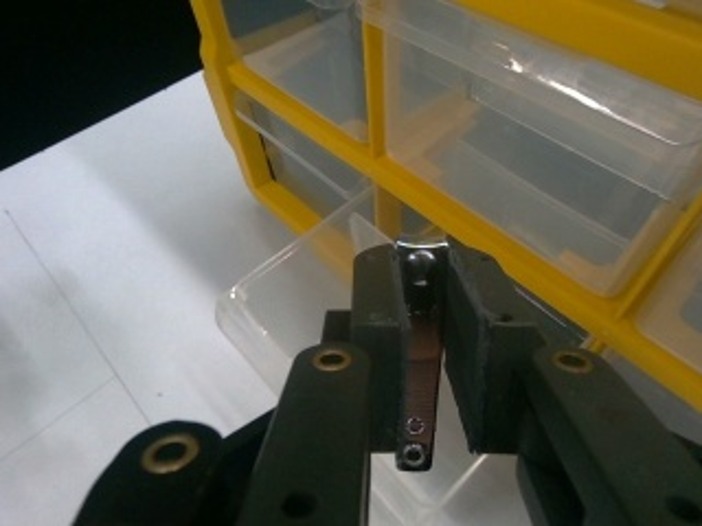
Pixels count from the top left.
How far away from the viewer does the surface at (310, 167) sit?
I'd say 25.3 cm.

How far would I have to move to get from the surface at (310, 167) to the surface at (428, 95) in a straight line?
Roughly 9.5 cm in a straight line.

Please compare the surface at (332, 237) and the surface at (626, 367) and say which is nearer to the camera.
It looks like the surface at (626, 367) is nearer.

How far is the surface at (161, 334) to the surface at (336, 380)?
Looks like 27.7 cm.

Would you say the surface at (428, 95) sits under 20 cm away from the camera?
Yes.

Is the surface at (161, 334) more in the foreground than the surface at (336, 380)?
No.

